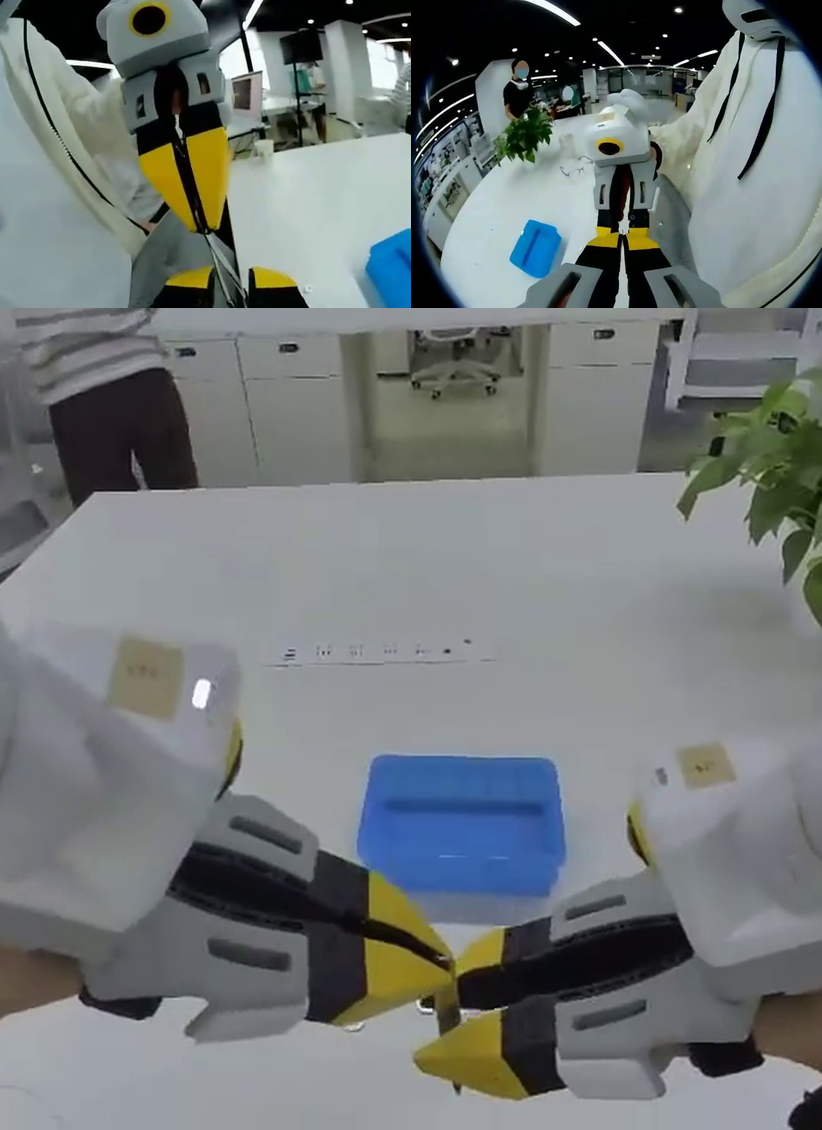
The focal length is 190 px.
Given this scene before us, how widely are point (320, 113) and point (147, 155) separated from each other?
279.1 centimetres

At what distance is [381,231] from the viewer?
23.8cm

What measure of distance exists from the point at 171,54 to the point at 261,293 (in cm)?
15.9

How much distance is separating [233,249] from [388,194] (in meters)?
0.45

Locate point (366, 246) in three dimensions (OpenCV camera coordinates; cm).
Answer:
(30.6, 17.0, 22.9)

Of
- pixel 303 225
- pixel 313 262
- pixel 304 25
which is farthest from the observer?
pixel 304 25

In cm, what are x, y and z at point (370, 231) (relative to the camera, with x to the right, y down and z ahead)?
(34.0, 15.3, 25.5)

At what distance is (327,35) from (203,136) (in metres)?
4.97

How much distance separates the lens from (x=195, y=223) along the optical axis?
0.288ft

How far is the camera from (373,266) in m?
0.17

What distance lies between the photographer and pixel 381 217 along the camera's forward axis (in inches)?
10.66

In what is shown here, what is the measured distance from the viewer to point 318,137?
238.1 cm

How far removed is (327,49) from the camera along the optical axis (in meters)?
3.57

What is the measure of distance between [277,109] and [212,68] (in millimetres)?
2097

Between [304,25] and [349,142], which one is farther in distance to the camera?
[304,25]

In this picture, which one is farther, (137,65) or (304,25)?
(304,25)

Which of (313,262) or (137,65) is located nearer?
(137,65)

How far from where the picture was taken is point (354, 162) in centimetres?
52.6

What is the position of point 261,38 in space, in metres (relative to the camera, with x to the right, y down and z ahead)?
(1.252, -2.908, 3.907)

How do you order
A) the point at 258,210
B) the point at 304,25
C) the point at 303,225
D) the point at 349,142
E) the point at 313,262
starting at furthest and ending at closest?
the point at 304,25
the point at 349,142
the point at 258,210
the point at 303,225
the point at 313,262

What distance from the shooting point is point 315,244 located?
291 mm

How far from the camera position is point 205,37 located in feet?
0.40

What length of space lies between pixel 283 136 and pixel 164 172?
9.367 ft
